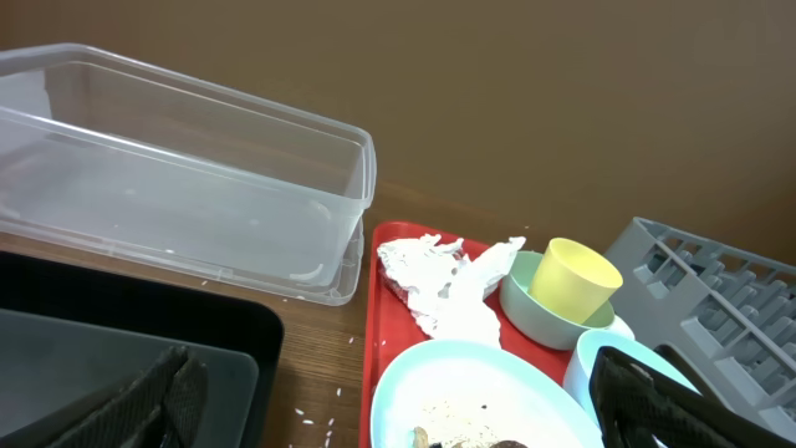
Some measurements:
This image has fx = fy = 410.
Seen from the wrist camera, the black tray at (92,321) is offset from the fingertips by 20cm to the left.
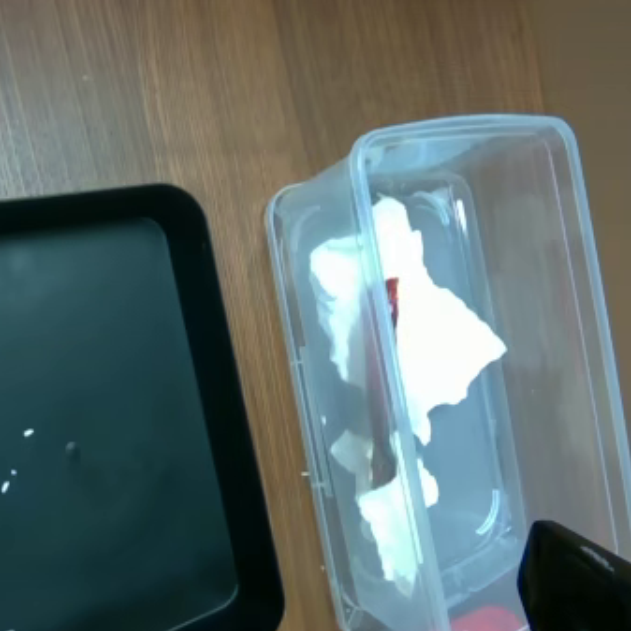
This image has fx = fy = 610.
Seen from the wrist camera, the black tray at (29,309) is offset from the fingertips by 11cm to the left.
